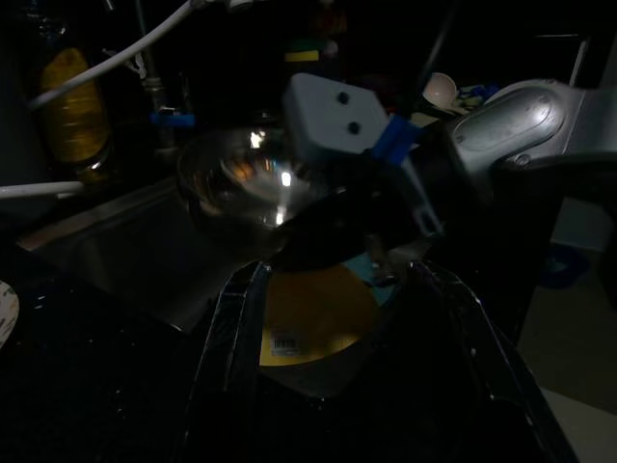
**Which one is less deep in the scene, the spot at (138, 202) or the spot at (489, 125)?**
spot at (489, 125)

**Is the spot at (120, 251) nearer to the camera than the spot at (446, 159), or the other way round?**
spot at (446, 159)

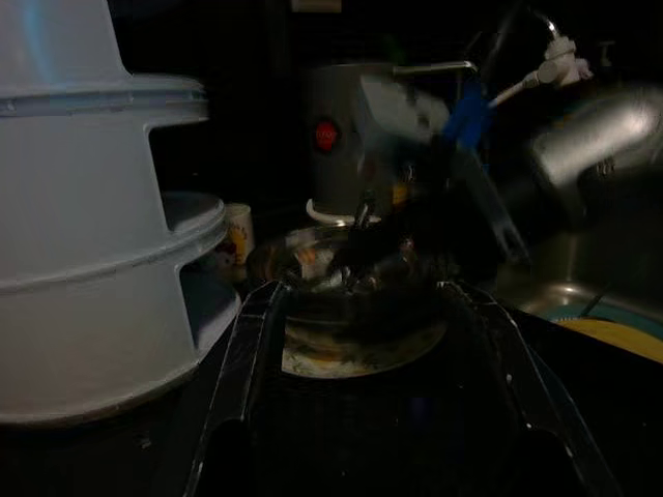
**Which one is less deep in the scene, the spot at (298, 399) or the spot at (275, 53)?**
spot at (298, 399)

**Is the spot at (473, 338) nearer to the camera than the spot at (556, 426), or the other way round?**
spot at (556, 426)

